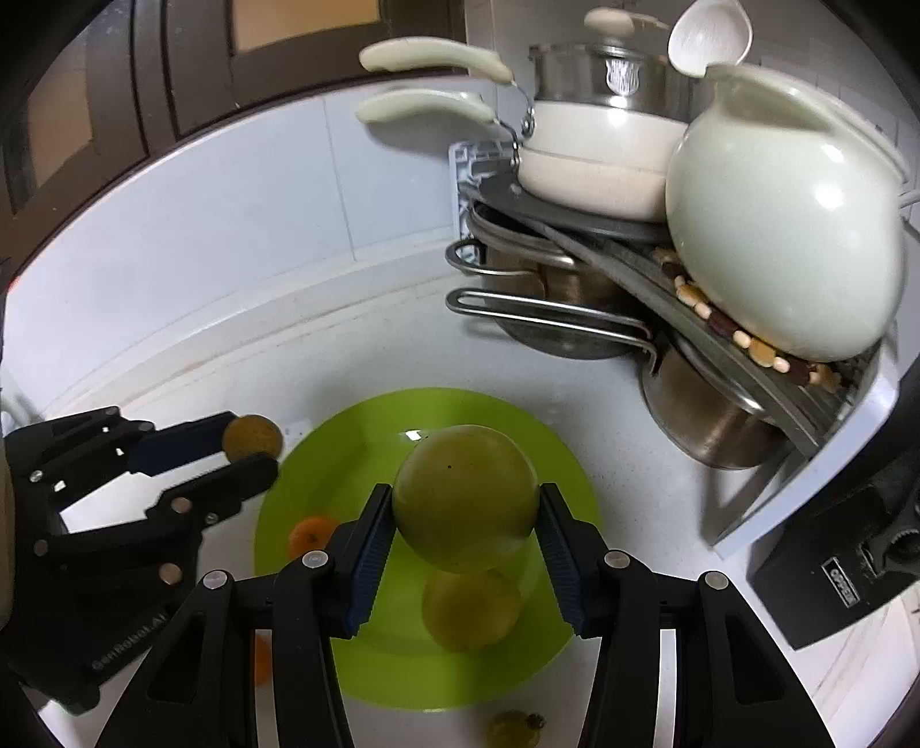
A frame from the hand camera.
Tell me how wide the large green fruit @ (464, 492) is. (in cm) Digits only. 4.3
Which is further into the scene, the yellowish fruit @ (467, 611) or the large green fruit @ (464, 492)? yellowish fruit
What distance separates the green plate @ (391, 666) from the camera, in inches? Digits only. 5.7
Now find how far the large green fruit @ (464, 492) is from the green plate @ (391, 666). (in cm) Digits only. 13.6
